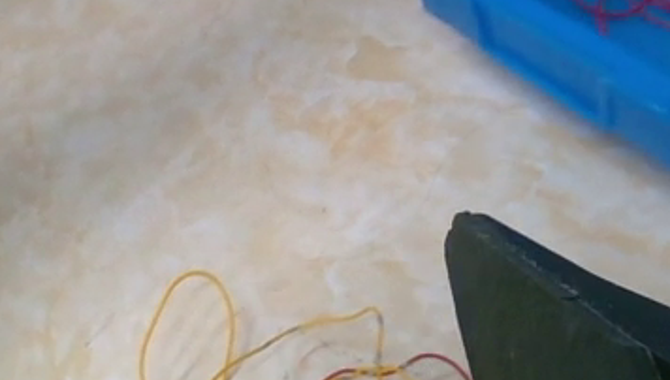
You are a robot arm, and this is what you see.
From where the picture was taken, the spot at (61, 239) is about 40.9 cm away.
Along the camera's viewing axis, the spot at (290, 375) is 32.8 cm out.
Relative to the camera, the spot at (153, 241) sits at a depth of 39.0 cm.
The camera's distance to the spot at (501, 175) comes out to 35.4 cm.
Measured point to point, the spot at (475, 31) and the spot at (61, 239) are 22.8 cm apart.
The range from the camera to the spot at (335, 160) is 38.5 cm.
